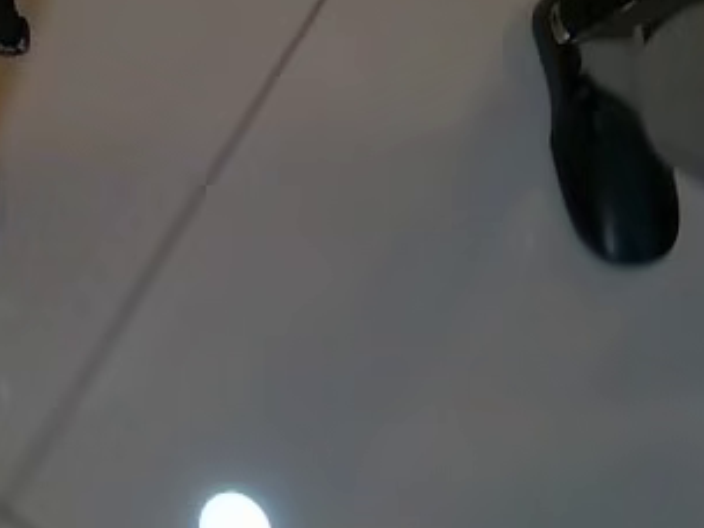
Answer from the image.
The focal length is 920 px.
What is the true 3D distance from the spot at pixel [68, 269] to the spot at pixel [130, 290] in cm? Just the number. 4.8
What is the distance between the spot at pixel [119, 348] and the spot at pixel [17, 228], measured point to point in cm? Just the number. 11.6
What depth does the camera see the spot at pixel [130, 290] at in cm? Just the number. 65.4
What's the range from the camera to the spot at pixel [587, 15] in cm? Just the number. 10.1
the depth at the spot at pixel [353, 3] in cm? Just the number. 64.1
